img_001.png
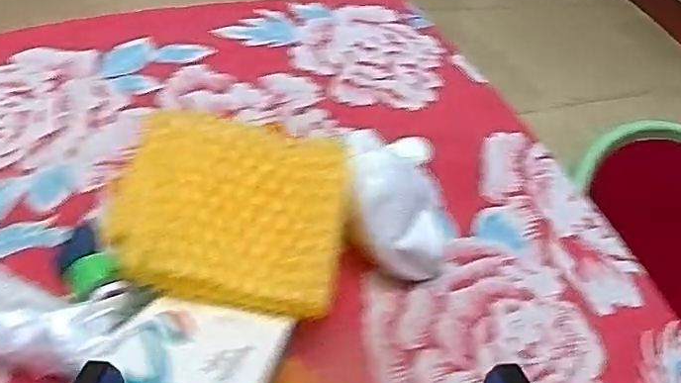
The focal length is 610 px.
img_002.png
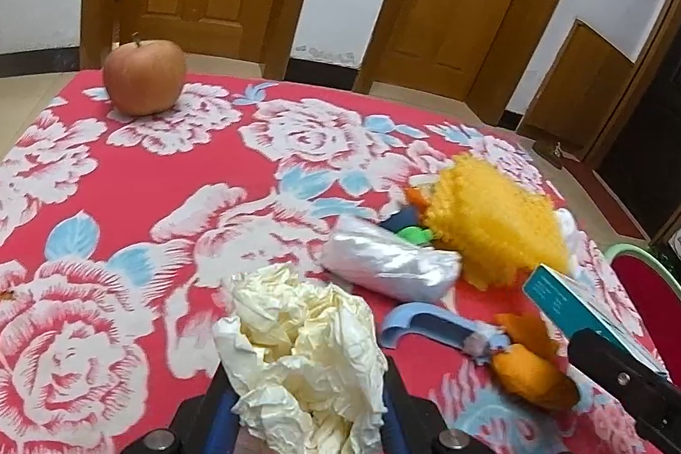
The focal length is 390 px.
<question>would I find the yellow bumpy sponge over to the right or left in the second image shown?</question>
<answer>right</answer>
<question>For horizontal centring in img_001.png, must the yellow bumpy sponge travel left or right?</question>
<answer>right</answer>
